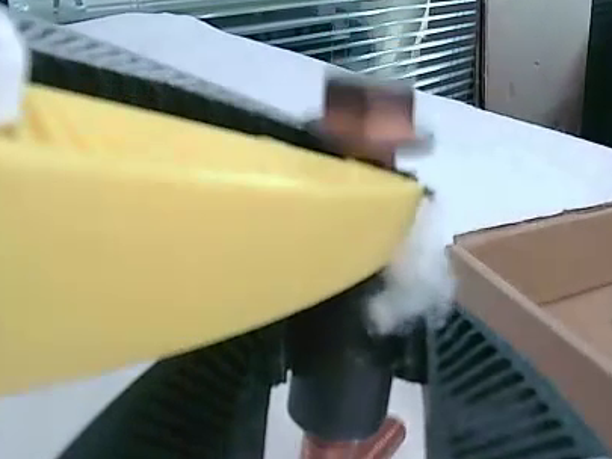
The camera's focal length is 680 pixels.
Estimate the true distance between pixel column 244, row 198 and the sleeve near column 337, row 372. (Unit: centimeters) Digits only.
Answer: 4.8
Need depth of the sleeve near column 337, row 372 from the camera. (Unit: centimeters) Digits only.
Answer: 12.2
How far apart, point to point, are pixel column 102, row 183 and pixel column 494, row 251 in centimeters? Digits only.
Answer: 18.9
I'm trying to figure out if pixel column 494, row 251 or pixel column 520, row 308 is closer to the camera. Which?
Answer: pixel column 520, row 308
